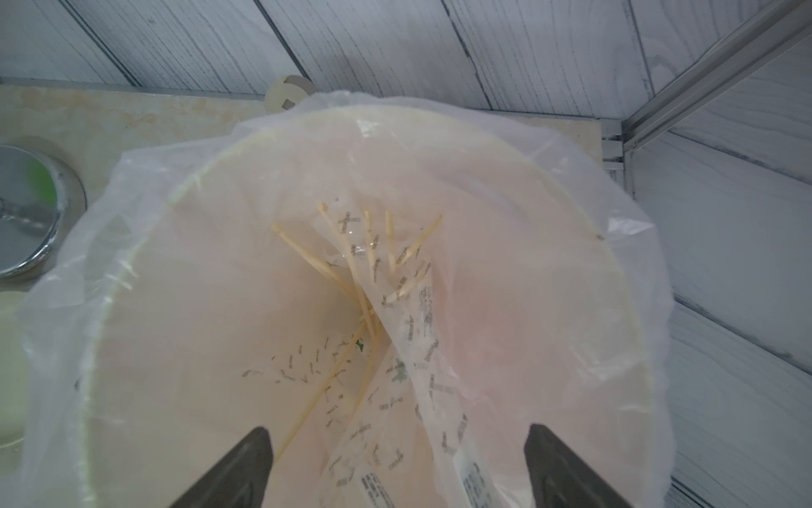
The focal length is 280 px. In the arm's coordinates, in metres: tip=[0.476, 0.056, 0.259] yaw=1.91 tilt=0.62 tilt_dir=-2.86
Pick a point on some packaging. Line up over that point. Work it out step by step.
Packaging: pixel (187, 330)
Going straight down, the gripper lands at: (402, 428)
Gap right in the picture ~ -0.092 m
Gap up in the picture ~ 0.029 m
Picture right, in the arm's axes = (cos(yaw), sin(yaw)) = (cos(1.91), sin(1.91)) = (-0.333, 0.943)
Picture up, in the arm's axes = (-sin(yaw), cos(yaw)) = (-0.943, -0.333)
Move = gap right * picture right + gap up * picture up = -0.092 * (-0.333, 0.943) + 0.029 * (-0.943, -0.333) = (0.003, -0.096) m
Target = tip + move = (0.476, 0.056) + (0.003, -0.096) = (0.479, -0.040) m
Length of the move = sqrt(0.003**2 + (-0.096)**2) = 0.096 m
Lined up to begin with (within 0.02 m)? 0.096 >= 0.02, so no
